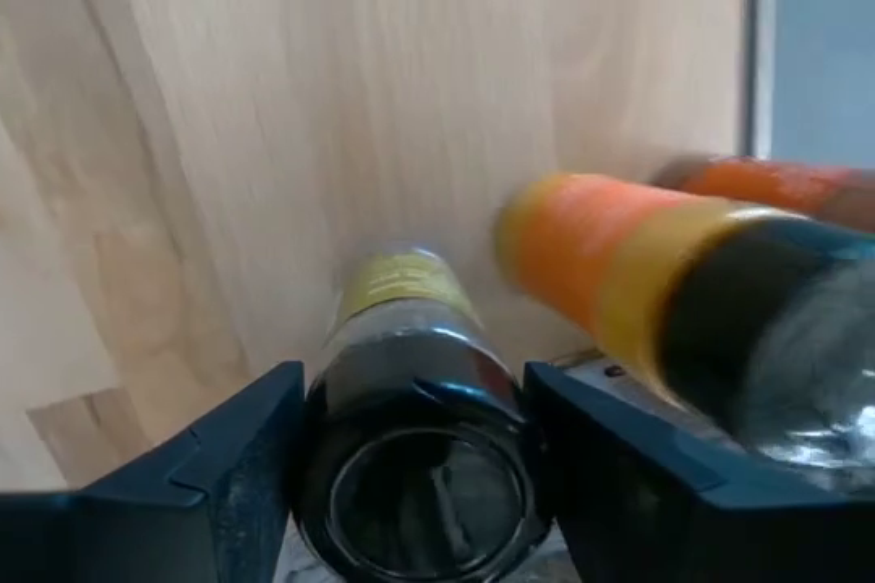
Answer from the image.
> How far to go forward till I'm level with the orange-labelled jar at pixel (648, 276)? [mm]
About 14 millimeters along the axis.
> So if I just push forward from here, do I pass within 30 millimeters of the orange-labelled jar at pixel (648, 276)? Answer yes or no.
no
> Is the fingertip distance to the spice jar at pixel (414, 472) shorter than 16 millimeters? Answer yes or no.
no
